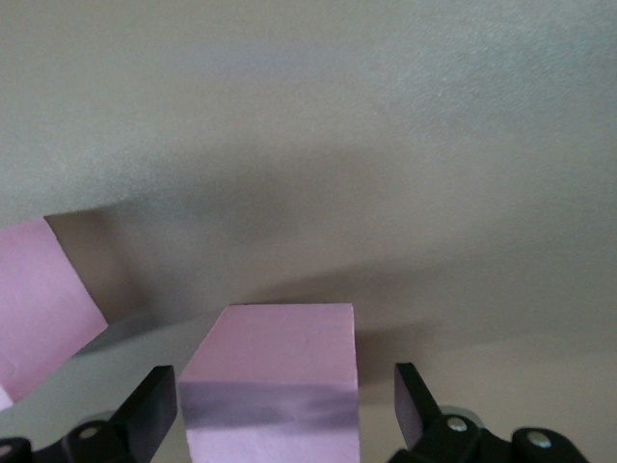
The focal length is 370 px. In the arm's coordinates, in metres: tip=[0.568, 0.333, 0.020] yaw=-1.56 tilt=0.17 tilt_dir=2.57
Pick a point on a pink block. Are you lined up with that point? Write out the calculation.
Pink block: pixel (275, 371)
Where the gripper would land: (286, 368)
Gap right in the picture ≈ 0.002 m
Gap up in the picture ≈ 0.023 m
Picture right, in the arm's axes = (cos(yaw), sin(yaw)) = (cos(-1.56), sin(-1.56)) = (0.011, -1.000)
Picture up, in the arm's axes = (-sin(yaw), cos(yaw)) = (1.000, 0.011)
Move = gap right × picture right + gap up × picture up = 0.002 × (0.011, -1.000) + 0.023 × (1.000, 0.011) = (0.023, -0.002) m
Goal = tip + move = (0.568, 0.333) + (0.023, -0.002) = (0.591, 0.331) m
Length of the move = √(0.023² + (-0.002)²) = 0.023 m
Lined up (within 0.02 m)? 0.023 ≥ 0.02, so no
